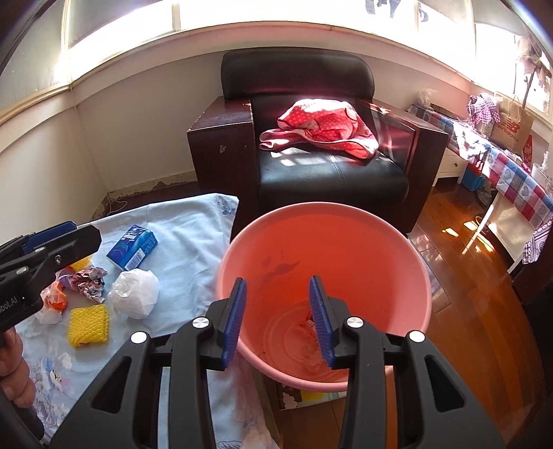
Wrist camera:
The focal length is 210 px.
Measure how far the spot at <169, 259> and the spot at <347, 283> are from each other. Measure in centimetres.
approx 27.1 centimetres
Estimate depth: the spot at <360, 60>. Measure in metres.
The camera is 0.831 metres from the spot at <360, 60>.
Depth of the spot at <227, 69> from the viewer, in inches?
Roughly 30.9 inches from the viewpoint.
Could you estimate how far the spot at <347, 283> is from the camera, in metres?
Approximately 0.322 metres.
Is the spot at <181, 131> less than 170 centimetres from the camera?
yes
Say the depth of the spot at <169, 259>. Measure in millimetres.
That's 267 millimetres.
